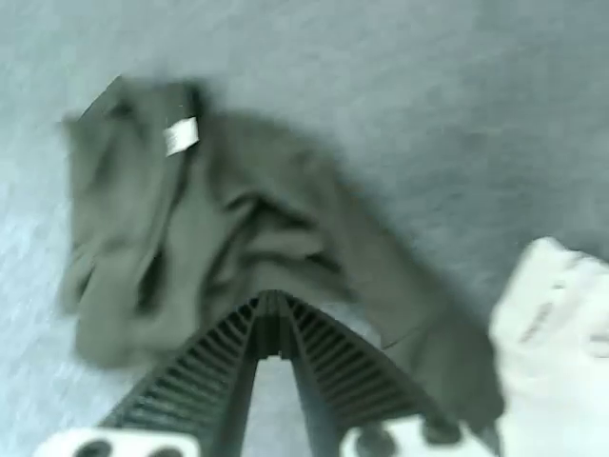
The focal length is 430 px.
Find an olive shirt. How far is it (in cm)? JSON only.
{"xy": [244, 213], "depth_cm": 22.7}
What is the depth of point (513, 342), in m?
0.248
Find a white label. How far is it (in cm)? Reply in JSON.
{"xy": [181, 135], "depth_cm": 22.6}
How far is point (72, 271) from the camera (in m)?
0.246
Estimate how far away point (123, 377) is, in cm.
26.7
